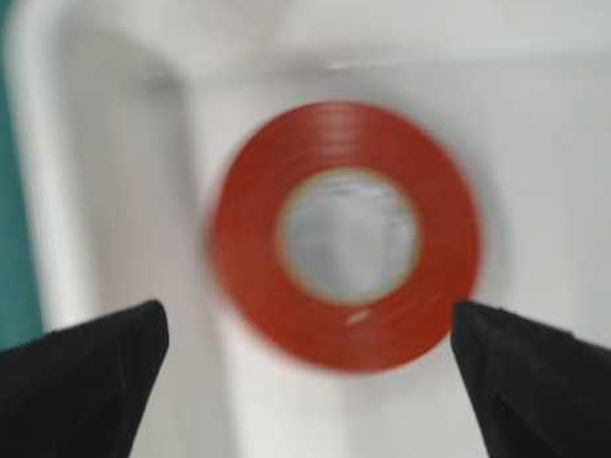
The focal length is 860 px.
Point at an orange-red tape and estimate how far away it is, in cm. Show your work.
Location: (346, 343)
Edges: (224, 175), (466, 296)
Span in pixels = √((466 − 224)² + (296 − 175)²) = 271 px
Physical span ≈ 7.3 cm
Distance = focal length × physical span ÷ span in pixels = 860 × 7.3 ÷ 271 = 23.2 cm
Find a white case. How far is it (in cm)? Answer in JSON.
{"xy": [609, 163], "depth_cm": 25.9}
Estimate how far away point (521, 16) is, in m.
0.244
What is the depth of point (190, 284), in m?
0.237
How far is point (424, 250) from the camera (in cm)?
23.6
